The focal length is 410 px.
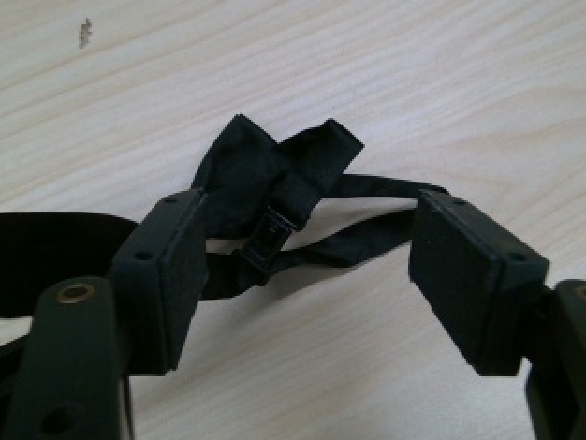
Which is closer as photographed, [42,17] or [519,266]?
[519,266]

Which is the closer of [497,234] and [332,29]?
[497,234]

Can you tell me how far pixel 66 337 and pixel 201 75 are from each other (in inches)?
5.72

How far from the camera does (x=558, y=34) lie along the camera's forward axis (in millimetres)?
176

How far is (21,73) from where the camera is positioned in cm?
18.6

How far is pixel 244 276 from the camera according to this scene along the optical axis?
13.5cm

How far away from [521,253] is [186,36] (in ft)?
0.554

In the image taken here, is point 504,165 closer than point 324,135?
No

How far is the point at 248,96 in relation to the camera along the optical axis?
0.176 meters

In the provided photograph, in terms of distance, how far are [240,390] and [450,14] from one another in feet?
0.592

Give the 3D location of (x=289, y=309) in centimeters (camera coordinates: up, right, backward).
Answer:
(-3.4, -0.2, -15.3)

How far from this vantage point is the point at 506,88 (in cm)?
17.1

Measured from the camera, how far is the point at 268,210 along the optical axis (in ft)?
0.457

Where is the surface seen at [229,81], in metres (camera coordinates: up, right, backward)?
(0.061, -0.028, -0.179)

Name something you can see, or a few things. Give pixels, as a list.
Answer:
- black bow tie [279, 175]

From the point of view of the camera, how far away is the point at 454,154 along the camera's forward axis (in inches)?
6.50

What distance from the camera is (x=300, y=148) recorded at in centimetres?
13.9

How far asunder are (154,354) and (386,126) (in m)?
0.130
